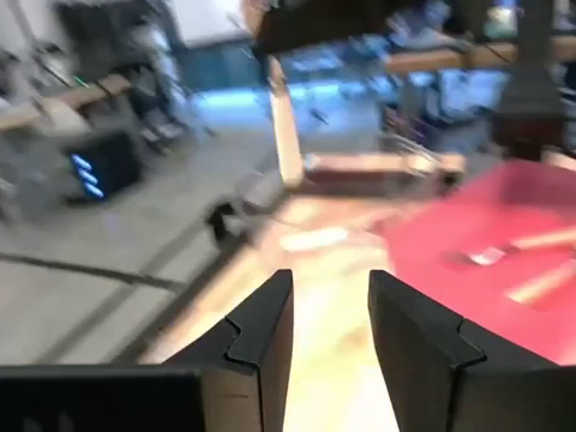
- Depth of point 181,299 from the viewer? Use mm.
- About 470 millimeters from the camera.
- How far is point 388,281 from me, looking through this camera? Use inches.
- About 3.7 inches from the camera.
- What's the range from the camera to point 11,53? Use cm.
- Somewhere near 308.2 centimeters.
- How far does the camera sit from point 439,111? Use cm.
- I'd say 256.0 centimeters.
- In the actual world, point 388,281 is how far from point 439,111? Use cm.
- Estimated: 274.7 centimeters.
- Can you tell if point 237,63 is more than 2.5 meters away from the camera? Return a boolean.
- true
